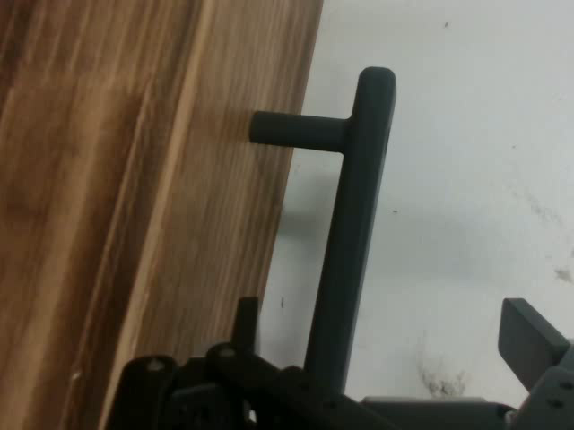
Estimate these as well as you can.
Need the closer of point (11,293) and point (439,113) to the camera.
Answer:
Point (11,293)
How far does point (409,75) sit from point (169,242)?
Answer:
7.1 inches
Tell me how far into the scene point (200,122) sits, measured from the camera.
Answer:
6.9 inches
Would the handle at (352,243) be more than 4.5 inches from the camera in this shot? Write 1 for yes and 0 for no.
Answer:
1
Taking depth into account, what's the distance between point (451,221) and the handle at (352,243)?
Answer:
3.5 inches
